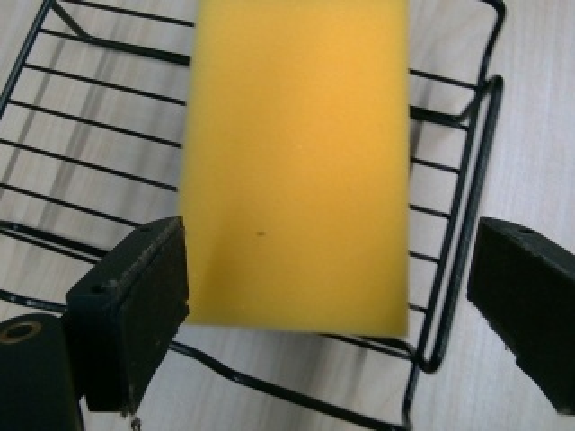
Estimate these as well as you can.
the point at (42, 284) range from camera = 0.186m.
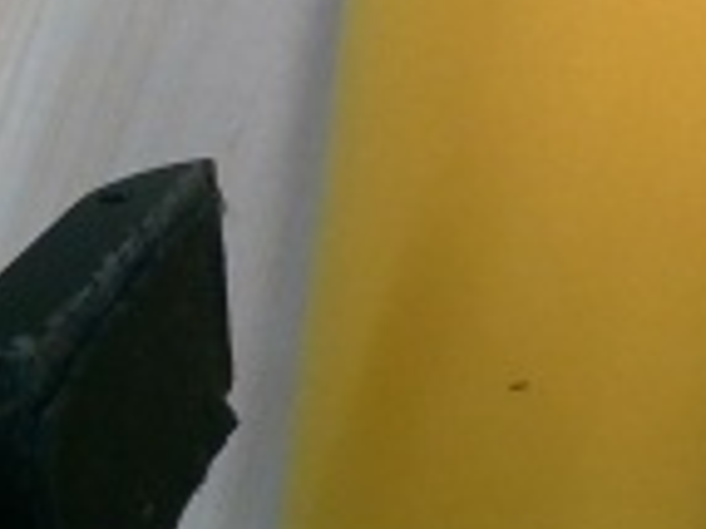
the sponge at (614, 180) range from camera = 0.126m.
